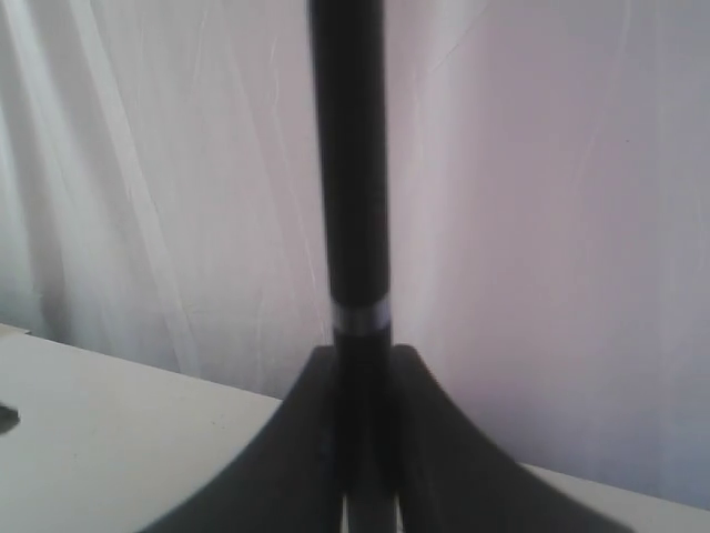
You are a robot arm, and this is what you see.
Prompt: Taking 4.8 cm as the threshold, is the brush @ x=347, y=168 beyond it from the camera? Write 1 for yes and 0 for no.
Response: 1

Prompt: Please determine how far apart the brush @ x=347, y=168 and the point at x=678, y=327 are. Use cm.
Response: roughly 58.8 cm

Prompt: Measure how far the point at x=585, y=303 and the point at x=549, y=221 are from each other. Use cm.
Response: roughly 9.9 cm

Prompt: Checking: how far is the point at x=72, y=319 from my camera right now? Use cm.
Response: roughly 125.4 cm

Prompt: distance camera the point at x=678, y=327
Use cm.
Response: roughly 55.8 cm

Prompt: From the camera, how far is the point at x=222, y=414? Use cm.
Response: roughly 81.4 cm

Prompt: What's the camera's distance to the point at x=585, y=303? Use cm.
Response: roughly 60.0 cm

